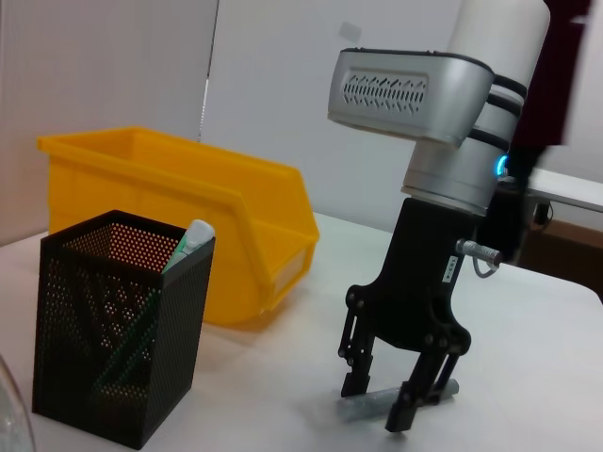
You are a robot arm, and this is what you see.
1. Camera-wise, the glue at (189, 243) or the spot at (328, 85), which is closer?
It's the glue at (189, 243).
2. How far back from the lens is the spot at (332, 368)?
44.5 cm.
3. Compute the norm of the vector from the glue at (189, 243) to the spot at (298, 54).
approx 55.5 cm
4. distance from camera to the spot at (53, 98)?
Estimated at 56.0 cm.
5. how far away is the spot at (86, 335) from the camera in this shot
I'd estimate 31.2 cm.
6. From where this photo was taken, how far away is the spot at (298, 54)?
That's 82.6 cm.
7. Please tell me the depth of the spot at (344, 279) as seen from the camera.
About 62.8 cm from the camera.
